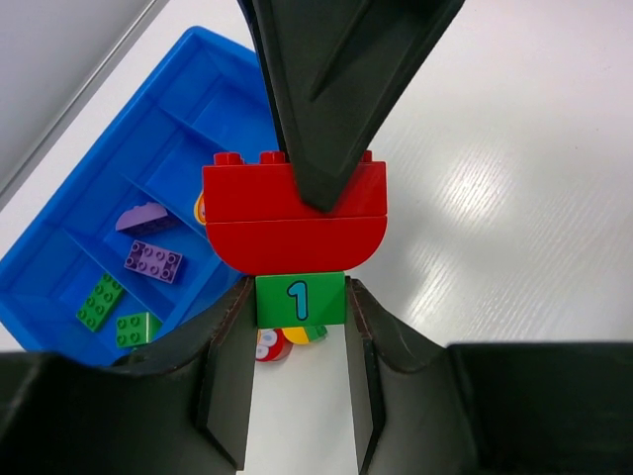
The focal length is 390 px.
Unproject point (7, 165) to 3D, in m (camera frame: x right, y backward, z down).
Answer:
(-0.435, -0.533, -0.100)

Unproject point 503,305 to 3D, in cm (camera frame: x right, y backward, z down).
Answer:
(16.2, -34.1, 5.9)

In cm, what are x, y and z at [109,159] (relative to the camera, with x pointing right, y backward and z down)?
(-21.9, -40.0, -8.1)

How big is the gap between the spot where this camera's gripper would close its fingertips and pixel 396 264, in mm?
236

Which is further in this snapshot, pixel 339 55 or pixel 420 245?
pixel 420 245

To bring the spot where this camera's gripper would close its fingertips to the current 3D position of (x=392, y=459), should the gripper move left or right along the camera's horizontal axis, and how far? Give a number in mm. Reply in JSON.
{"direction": "right", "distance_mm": 20}

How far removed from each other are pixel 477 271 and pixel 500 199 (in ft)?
0.24

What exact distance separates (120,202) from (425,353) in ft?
1.46

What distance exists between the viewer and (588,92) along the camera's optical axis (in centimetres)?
37.5

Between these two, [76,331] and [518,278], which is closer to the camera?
[518,278]

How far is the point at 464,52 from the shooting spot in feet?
1.37

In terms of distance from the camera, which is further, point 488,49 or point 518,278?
point 488,49

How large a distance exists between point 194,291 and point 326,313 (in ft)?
0.70

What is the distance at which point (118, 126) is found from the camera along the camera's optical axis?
1.277 ft

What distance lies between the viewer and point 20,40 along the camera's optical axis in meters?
0.49

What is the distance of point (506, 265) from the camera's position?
1.145 ft

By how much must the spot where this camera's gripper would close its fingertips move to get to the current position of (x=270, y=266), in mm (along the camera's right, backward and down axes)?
(-10, 19, -9)

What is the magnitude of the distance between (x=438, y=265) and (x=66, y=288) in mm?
408

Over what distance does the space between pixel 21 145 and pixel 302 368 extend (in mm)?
509

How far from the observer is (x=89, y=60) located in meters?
0.56

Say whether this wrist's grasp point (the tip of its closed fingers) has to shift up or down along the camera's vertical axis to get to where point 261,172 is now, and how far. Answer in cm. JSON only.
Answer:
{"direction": "up", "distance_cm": 3.9}

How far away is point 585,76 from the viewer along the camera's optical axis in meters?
0.38

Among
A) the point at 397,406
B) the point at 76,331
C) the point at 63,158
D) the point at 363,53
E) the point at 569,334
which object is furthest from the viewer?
the point at 63,158

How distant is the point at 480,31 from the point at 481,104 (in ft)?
0.30

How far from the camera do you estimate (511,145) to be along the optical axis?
1.239 ft

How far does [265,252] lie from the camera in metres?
0.13

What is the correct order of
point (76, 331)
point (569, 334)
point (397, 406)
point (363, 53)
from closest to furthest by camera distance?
1. point (397, 406)
2. point (363, 53)
3. point (569, 334)
4. point (76, 331)
